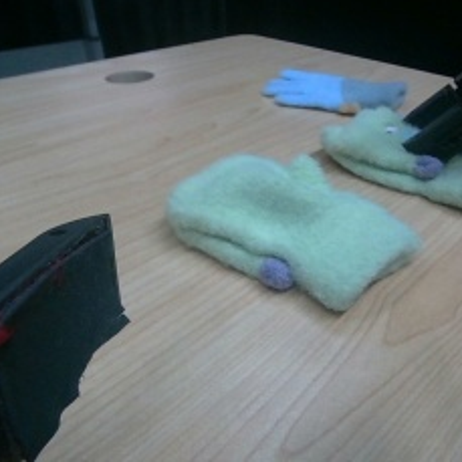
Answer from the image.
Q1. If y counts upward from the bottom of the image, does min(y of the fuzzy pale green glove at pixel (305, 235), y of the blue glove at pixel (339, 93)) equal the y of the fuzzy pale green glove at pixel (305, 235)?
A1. Yes.

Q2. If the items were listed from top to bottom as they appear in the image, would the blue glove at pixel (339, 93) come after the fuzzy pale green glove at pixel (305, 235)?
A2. No.

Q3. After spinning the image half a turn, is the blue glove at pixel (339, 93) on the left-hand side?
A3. Yes.

